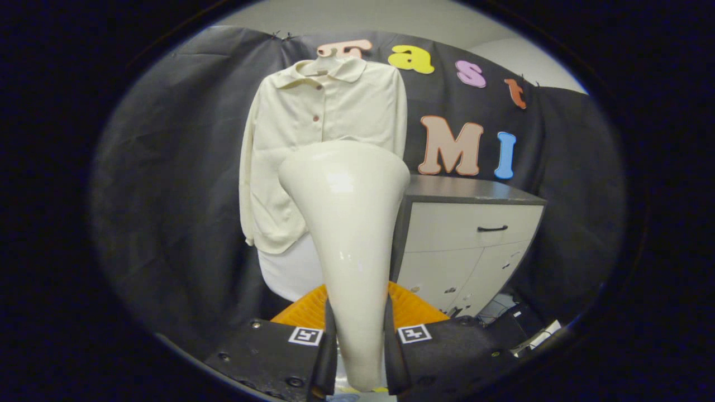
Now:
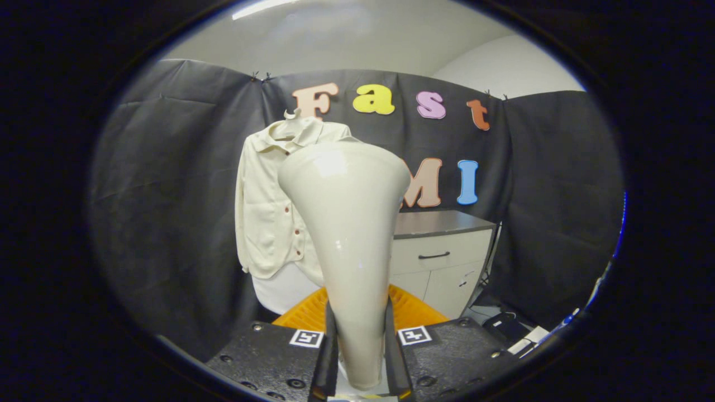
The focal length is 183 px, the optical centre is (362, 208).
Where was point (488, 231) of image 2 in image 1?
[540, 207]
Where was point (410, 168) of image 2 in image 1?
[452, 131]
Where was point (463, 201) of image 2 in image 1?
[500, 175]
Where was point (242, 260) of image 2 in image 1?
[246, 228]
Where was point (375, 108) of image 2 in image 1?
[413, 66]
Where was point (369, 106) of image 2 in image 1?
[406, 63]
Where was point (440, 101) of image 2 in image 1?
[479, 72]
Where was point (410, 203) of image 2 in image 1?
[448, 168]
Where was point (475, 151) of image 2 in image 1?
[514, 126]
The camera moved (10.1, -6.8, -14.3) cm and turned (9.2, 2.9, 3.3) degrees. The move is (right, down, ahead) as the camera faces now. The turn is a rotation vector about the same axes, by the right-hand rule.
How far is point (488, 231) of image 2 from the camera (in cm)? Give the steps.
Same point in image 1: (540, 207)
Lens distortion: too large to triangulate
Estimated depth ≈ 56.3 cm
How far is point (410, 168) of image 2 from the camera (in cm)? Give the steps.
Same point in image 1: (452, 131)
Lens distortion: too large to triangulate
Estimated depth ≈ 92.8 cm
